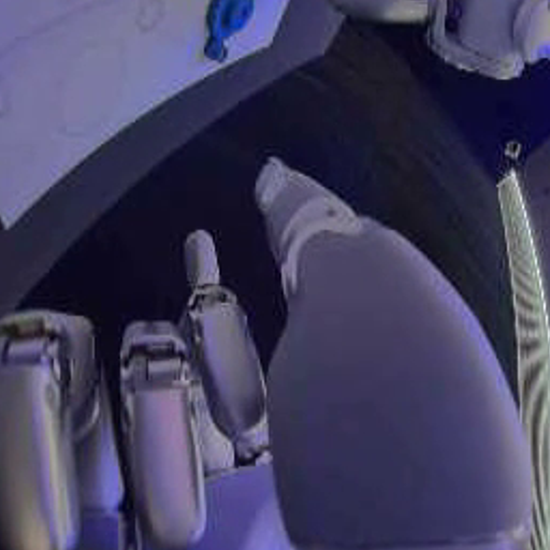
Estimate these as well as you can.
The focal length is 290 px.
**Between the surface at (196, 65) and the surface at (97, 99), which is at greater depth?**
the surface at (196, 65)

**How far is the surface at (89, 200) from me, looking through this camera? No need to be exact.**
26 centimetres

**depth of the surface at (510, 136)
No need to be exact.**
203 centimetres

**What depth would a depth sensor at the camera report for the surface at (63, 162)? No need to be exact.**
19 centimetres

